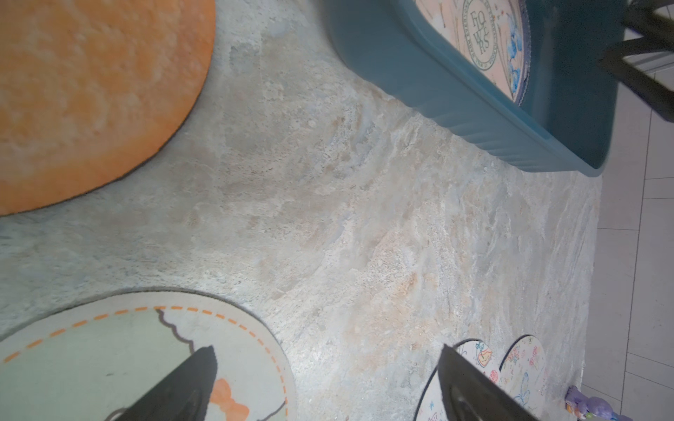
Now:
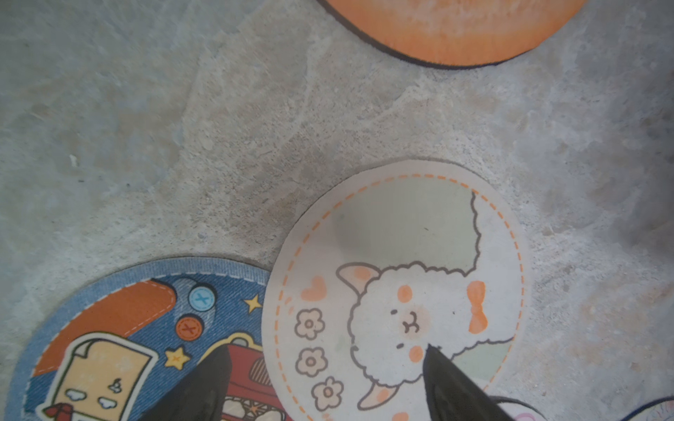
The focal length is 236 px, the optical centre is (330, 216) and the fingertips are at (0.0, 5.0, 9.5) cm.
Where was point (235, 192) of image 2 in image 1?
out of view
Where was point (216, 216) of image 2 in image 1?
out of view
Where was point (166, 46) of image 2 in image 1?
out of view
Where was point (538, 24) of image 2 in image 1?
[146, 131]
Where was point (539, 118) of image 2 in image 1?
[211, 206]
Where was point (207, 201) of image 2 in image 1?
out of view
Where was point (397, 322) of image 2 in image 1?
out of view
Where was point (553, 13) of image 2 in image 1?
[161, 116]
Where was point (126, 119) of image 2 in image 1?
out of view
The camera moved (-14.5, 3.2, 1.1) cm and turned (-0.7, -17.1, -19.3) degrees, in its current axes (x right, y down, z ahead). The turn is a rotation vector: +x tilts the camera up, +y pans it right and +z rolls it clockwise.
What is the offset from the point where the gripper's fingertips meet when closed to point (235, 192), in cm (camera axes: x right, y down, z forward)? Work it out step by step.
Match in image 1: out of view, so can't triangulate
Depth by eye ≈ 11.9 cm
Right of the camera = (x - centre x) * depth / focal length = (235 - 330) * 11.9 / 236 = -4.8 cm
Down from the camera = (y - centre y) * depth / focal length = (192 - 216) * 11.9 / 236 = -1.2 cm
From the fingertips = (right, down, depth) - fingertips = (-4.8, -1.2, 11.9) - (0.0, 5.0, 9.5) = (-4.8, -6.2, 2.4) cm
Between the fingers? no
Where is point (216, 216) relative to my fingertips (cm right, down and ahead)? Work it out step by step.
Match in image 1: out of view, so can't triangulate
Depth by eye ≈ 11.9 cm
Right of the camera = (x - centre x) * depth / focal length = (216 - 330) * 11.9 / 236 = -5.7 cm
Down from the camera = (y - centre y) * depth / focal length = (216 - 216) * 11.9 / 236 = 0.0 cm
From the fingertips = (right, down, depth) - fingertips = (-5.7, 0.0, 11.9) - (0.0, 5.0, 9.5) = (-5.7, -5.0, 2.4) cm
Between the fingers? no
